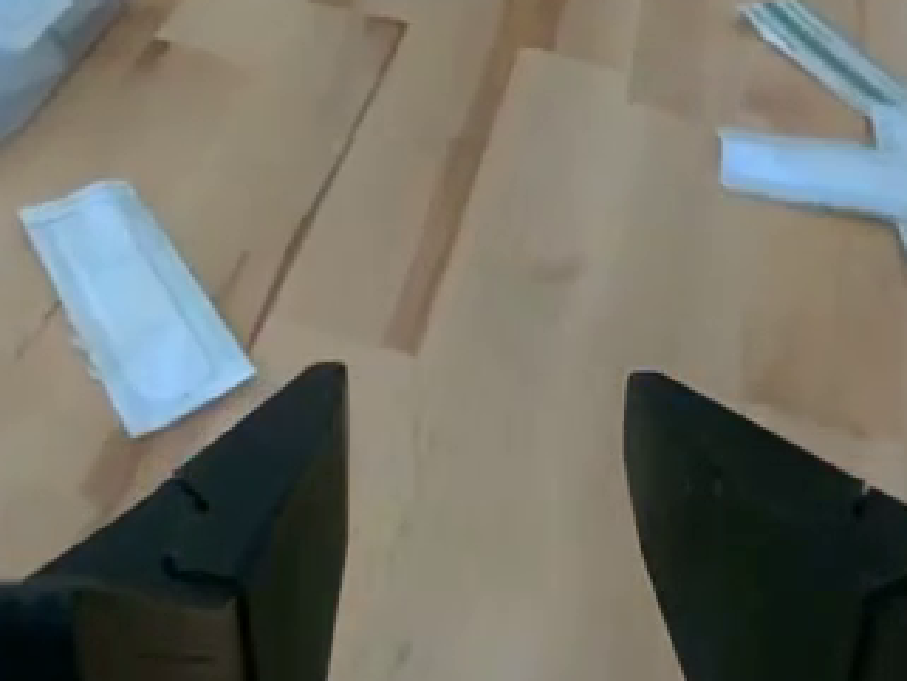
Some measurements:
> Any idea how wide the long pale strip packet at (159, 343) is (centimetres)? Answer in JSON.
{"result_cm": 3.5}
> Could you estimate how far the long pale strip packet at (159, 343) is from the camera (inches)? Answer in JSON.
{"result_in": 9.7}
